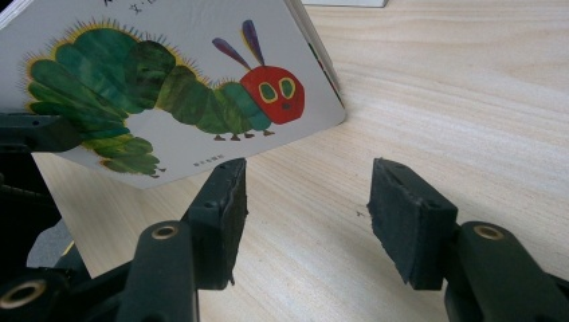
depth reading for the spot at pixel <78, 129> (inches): 7
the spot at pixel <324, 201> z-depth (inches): 6
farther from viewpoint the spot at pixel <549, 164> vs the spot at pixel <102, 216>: spot at pixel <102, 216>
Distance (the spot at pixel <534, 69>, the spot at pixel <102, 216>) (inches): 12
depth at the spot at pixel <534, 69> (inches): 5
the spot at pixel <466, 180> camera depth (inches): 5
